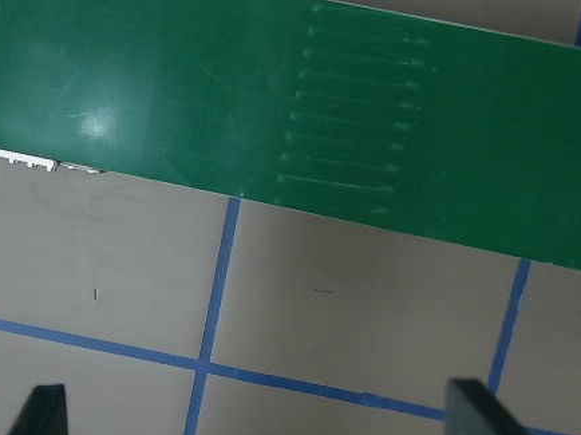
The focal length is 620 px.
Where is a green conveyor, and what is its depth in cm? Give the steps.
Position in the image: (391, 121)
Edges: (288, 206), (328, 1)
Size in pixels = √((328 − 288)² + (206 − 1)²) = 209 px
Actual size ≈ 14.5 cm
Distance from the camera = focal length × actual size / size in pixels = 620 × 14.5 / 209 = 43.0 cm
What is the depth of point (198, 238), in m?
0.524
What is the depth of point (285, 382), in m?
0.531
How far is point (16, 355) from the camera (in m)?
0.548
